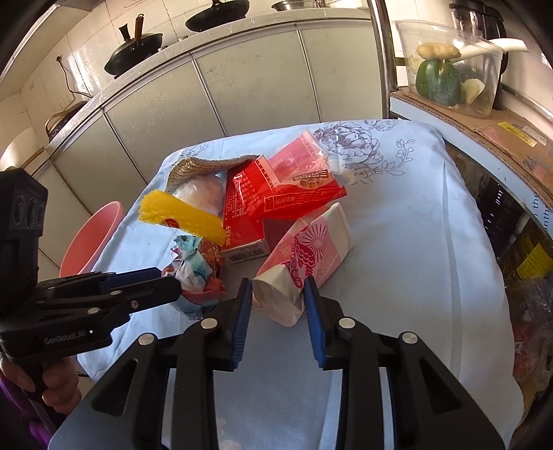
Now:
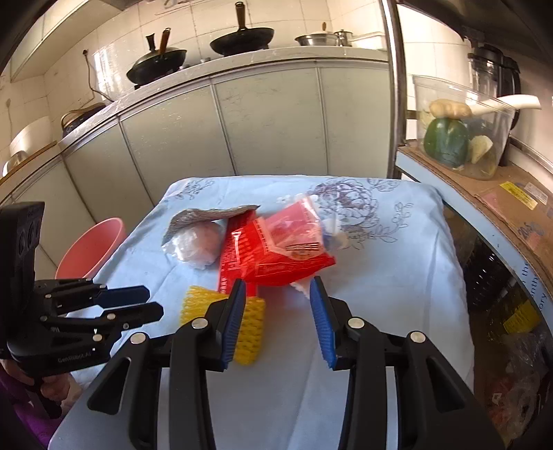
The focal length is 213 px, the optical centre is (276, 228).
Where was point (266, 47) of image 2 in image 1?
[243, 17]
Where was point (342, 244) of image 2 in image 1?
[350, 181]
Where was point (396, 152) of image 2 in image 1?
[389, 98]
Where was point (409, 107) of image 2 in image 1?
[396, 54]
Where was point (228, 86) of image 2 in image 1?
[209, 58]
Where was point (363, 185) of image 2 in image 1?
[361, 126]
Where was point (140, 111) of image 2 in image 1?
[123, 98]
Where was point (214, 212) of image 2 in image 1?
[213, 161]
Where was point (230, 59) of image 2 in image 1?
[208, 33]
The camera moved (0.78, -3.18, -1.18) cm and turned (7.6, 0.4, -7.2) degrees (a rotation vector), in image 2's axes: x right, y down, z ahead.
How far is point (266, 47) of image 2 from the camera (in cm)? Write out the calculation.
Match in image 1: (243, 17)
Lens distortion: too large to triangulate
Estimated depth: about 71.8 cm
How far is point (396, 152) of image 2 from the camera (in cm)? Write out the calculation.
Match in image 1: (389, 98)
Lens distortion: too large to triangulate
Estimated depth: about 38.4 cm
